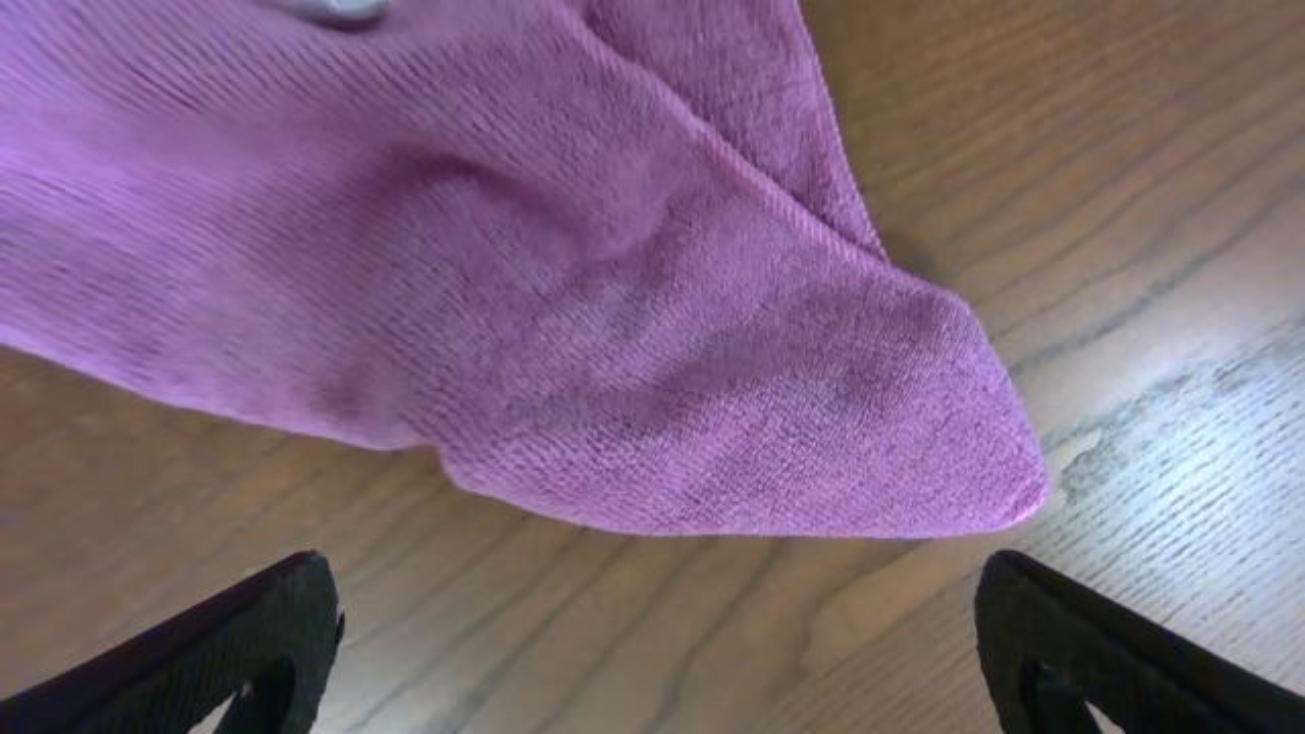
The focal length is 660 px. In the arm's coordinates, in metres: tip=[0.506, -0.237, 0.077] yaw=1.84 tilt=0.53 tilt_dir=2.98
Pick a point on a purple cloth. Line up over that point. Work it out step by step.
Purple cloth: pixel (474, 231)
Where the gripper would land: (585, 527)
Gap right in the image ≈ -0.026 m
Gap up in the image ≈ 0.065 m
Image right, in the arm's axes = (cos(yaw), sin(yaw)) = (cos(1.84), sin(1.84)) = (-0.266, 0.964)
Image up, in the arm's axes = (-sin(yaw), cos(yaw)) = (-0.964, -0.266)
Move = gap right × image right + gap up × image up = -0.026 × (-0.266, 0.964) + 0.065 × (-0.964, -0.266) = (-0.056, -0.042) m
New position = tip + move = (0.506, -0.237) + (-0.056, -0.042) = (0.450, -0.279) m
Length of the move = √((-0.056)² + (-0.042)²) = 0.070 m
Already lined up (within 0.02 m)? 0.070 ≥ 0.02, so no
